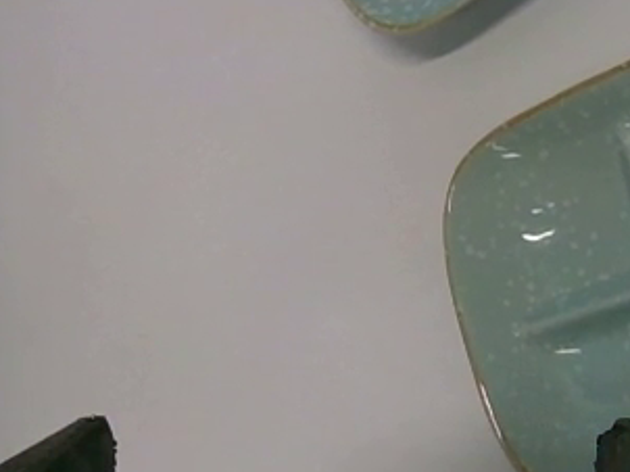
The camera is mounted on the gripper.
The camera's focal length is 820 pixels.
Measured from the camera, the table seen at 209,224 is 39.6 centimetres away.
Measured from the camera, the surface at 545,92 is 29.9 centimetres away.
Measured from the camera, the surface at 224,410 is 37.8 centimetres away.
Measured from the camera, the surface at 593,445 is 25.7 centimetres away.
